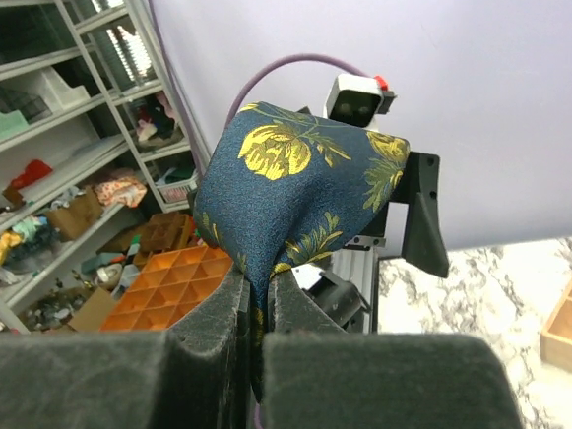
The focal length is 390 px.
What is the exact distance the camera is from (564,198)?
0.720 meters

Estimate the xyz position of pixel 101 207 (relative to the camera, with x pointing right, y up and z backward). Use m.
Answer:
(-1.085, 0.043, -2.253)

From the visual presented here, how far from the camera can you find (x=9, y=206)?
1.774 meters

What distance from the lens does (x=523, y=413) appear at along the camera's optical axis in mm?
483

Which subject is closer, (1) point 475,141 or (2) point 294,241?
(2) point 294,241

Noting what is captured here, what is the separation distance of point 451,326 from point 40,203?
6.406ft

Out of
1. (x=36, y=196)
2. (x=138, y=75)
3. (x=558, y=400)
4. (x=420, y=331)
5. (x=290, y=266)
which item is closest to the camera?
(x=290, y=266)

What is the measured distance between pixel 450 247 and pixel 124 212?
2.307 m

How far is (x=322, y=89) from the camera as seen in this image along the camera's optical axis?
2.341 feet

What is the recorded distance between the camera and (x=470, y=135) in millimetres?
701

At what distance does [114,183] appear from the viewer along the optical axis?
2.356m

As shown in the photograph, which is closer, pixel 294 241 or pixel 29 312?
pixel 294 241

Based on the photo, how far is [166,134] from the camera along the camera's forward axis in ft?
7.503

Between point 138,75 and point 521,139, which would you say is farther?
point 138,75

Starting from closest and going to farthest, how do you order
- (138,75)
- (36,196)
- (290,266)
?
(290,266) → (36,196) → (138,75)

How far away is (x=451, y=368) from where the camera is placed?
0.104 ft

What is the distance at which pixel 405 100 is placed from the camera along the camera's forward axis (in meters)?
0.696

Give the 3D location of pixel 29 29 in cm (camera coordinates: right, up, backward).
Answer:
(-140.2, 101.3, -206.2)

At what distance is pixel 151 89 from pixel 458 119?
74.99 inches

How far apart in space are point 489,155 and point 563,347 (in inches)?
13.99

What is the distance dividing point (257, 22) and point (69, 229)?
1710 mm

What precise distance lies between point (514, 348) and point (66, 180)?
2141 mm

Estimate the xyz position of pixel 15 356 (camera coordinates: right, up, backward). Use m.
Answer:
(-0.023, -0.012, -0.033)
